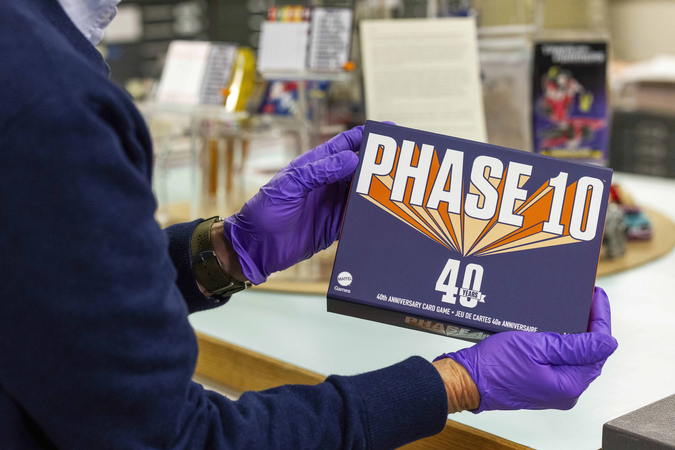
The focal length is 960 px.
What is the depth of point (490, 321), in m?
0.770
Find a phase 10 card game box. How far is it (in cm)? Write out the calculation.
Location: (467, 236)
Opposite edges: (343, 228), (599, 244)
Apparent span = sqrt((599 - 343)^2 + (244 - 228)^2) = 256 px
Physical span: about 20.7 cm
Distance from the camera = focal length * physical span / apparent span = 960 * 20.7 / 256 = 77.6 cm
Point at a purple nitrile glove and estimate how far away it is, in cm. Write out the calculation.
Location: (539, 363)
Opposite edges: (476, 384), (615, 339)
Apparent span = sqrt((615 - 476)^2 + (384 - 339)^2) = 146 px
Physical span: about 11.3 cm
Distance from the camera = focal length * physical span / apparent span = 960 * 11.3 / 146 = 74.3 cm
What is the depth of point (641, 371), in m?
0.957
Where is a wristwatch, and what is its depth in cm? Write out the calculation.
Location: (212, 264)
Opposite edges: (197, 225), (225, 298)
Apparent span = sqrt((225 - 197)^2 + (298 - 225)^2) = 78 px
Physical span: about 6.9 cm
Distance from the camera = focal length * physical span / apparent span = 960 * 6.9 / 78 = 84.9 cm
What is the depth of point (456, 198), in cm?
78.4
